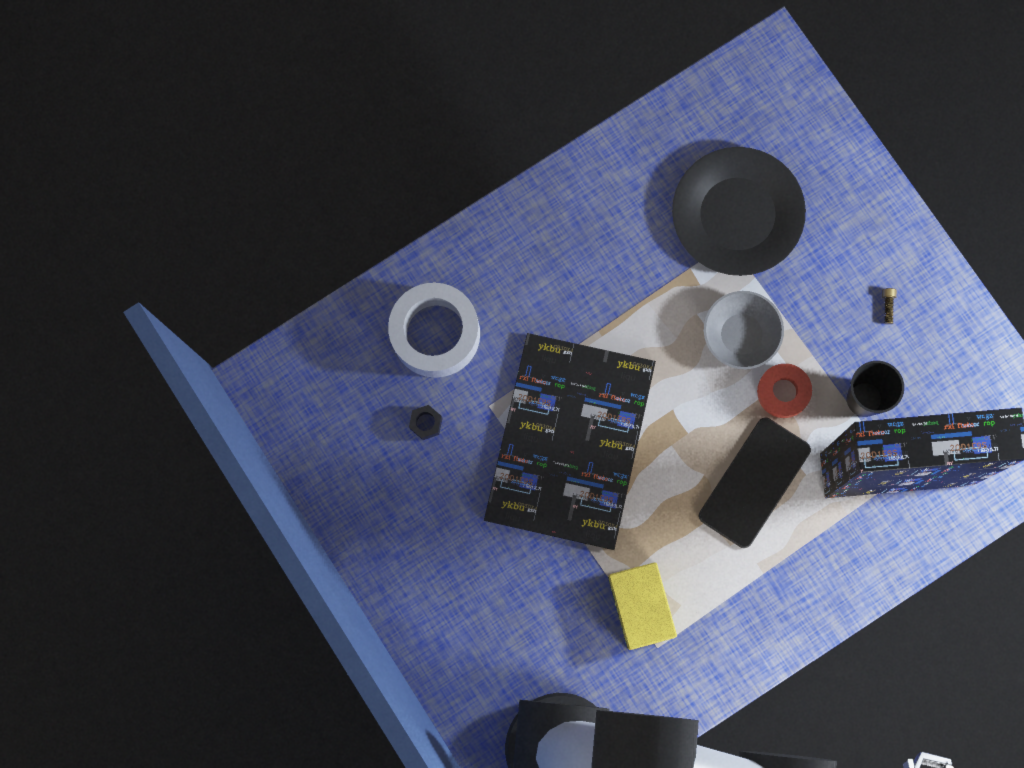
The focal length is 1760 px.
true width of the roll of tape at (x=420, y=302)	0.1 m.
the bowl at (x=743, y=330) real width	0.1 m.
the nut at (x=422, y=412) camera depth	2.3 m.
